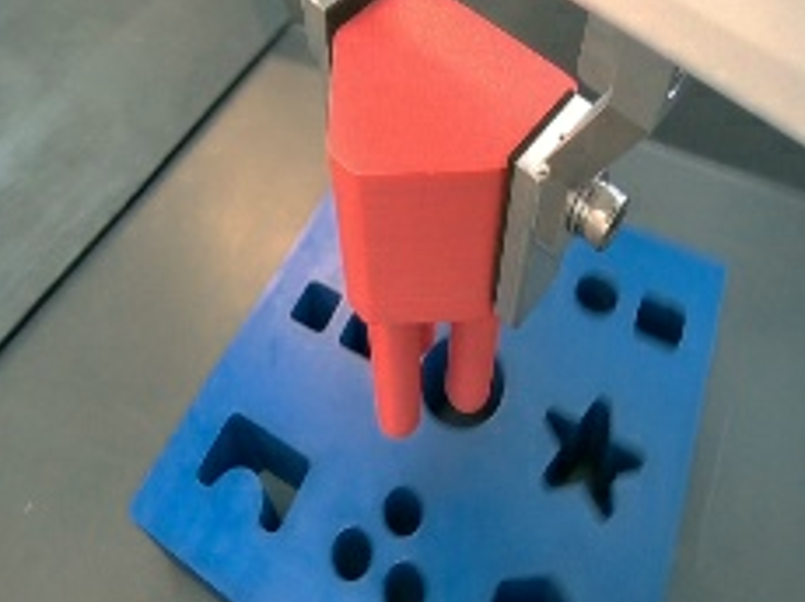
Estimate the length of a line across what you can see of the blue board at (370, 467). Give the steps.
Real span ≈ 23.4 cm
Edge pixels: (180, 431), (678, 526)
Span in pixels = √((678 - 180)² + (526 - 431)²) = 507 px
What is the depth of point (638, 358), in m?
0.269
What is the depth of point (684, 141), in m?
0.397
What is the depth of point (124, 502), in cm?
31.4
